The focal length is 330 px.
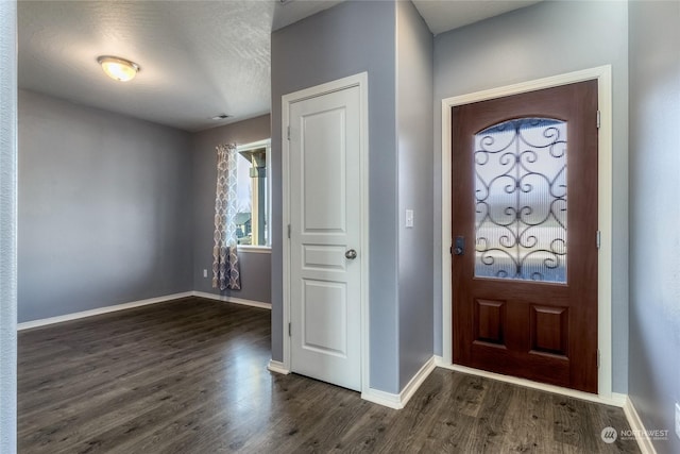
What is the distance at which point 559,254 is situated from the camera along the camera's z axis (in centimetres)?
226

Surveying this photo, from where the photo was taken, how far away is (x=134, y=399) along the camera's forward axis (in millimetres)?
2217

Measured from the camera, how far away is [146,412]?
206cm

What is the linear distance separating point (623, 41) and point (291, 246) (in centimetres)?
259

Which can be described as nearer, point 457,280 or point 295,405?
point 295,405

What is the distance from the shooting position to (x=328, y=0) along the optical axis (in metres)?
2.26

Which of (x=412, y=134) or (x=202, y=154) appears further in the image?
(x=202, y=154)

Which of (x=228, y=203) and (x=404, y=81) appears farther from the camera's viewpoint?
(x=228, y=203)

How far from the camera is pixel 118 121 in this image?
4.61 m

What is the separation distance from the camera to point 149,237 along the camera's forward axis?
4.99 meters

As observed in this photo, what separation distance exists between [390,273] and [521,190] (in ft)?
3.84

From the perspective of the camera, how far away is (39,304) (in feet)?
12.7

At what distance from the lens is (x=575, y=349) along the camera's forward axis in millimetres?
2199

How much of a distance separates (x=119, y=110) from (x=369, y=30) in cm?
398

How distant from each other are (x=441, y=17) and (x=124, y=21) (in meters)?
2.44

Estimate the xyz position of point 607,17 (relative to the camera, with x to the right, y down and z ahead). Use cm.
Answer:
(173, -136, 212)

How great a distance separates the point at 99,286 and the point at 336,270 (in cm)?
386

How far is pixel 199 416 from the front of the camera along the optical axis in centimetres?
201

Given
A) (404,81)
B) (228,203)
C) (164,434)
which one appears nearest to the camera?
(164,434)

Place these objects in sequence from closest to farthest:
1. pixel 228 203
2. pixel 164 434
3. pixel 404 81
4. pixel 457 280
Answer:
pixel 164 434, pixel 404 81, pixel 457 280, pixel 228 203

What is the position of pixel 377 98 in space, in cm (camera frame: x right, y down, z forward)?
(25, -85, 215)

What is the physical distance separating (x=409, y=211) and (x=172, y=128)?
183 inches

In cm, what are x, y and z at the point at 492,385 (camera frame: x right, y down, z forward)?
(110, 114, 235)
